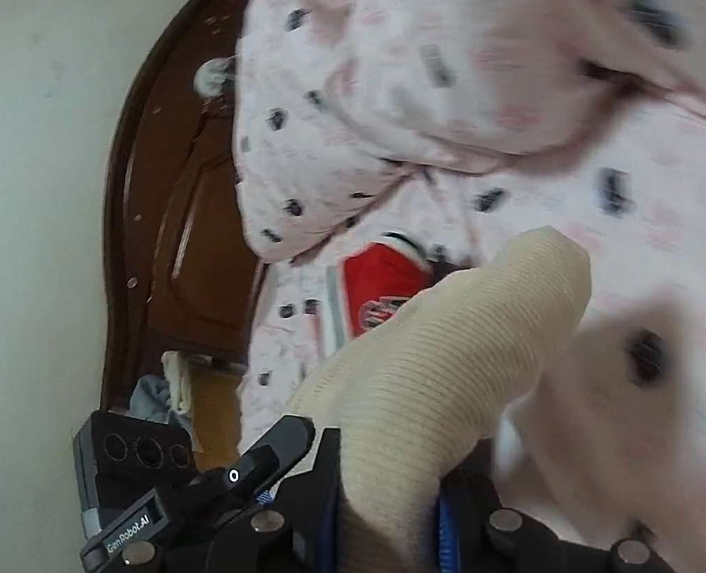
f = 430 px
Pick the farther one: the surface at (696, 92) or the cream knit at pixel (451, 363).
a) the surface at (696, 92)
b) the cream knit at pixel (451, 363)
a
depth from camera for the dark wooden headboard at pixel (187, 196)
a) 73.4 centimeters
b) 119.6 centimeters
b
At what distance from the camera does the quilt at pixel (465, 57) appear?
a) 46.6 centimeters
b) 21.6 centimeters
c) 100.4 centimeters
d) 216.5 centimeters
b
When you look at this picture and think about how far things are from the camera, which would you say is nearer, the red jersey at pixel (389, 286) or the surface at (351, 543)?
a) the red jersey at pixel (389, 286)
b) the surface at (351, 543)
b
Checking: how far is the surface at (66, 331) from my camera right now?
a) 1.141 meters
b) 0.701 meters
a
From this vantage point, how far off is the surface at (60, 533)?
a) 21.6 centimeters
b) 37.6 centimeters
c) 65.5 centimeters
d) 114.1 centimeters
d
